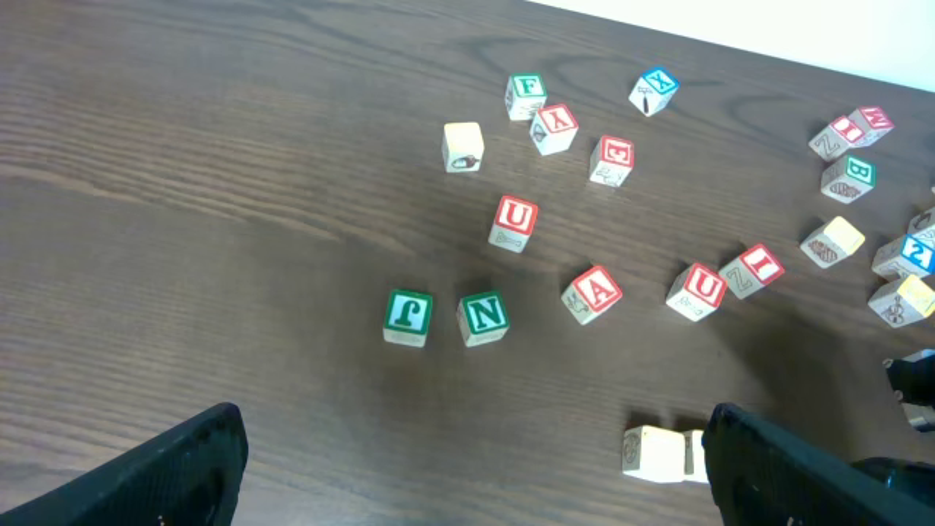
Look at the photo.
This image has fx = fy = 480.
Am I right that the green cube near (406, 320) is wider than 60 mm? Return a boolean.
False
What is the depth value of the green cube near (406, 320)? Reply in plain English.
Measured from the camera, the green cube near (406, 320) is 328 mm away.
